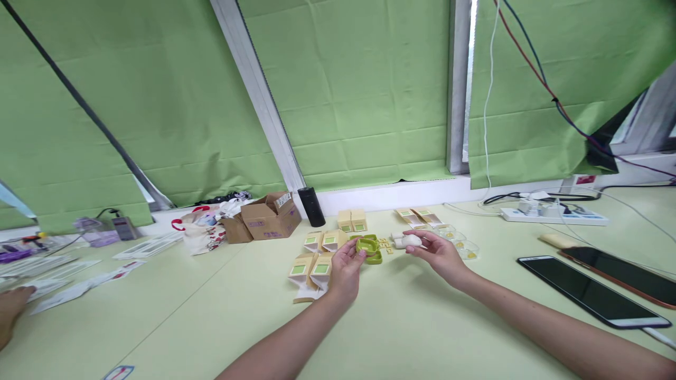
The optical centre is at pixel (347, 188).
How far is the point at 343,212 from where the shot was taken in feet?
2.30

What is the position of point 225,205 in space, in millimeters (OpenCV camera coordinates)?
(-515, 95, 715)

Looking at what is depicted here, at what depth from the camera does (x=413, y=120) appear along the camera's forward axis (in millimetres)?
704

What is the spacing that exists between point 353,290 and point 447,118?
2.785 ft

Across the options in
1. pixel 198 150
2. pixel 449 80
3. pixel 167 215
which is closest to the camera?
pixel 449 80

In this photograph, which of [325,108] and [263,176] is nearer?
[325,108]

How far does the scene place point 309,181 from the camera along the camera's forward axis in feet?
2.84

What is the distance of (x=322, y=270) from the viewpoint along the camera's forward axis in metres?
0.41

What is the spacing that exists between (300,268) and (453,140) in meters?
0.84

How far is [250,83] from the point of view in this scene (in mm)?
635

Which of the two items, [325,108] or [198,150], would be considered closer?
[325,108]

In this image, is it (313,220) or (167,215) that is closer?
(313,220)

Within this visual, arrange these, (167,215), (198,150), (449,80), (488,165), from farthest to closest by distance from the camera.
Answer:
(167,215), (198,150), (488,165), (449,80)

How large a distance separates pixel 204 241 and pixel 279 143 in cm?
60.9

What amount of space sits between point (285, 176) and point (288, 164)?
0.281 ft

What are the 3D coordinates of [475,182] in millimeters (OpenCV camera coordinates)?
(553, -30, 732)

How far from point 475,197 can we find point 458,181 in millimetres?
119

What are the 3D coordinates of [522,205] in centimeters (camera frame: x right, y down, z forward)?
(60.9, 7.9, 58.6)

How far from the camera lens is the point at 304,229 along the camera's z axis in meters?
0.73

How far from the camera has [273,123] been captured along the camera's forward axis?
702 mm

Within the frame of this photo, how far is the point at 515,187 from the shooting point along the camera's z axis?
738 millimetres

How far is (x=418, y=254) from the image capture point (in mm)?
342

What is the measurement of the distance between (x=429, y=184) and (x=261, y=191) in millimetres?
847
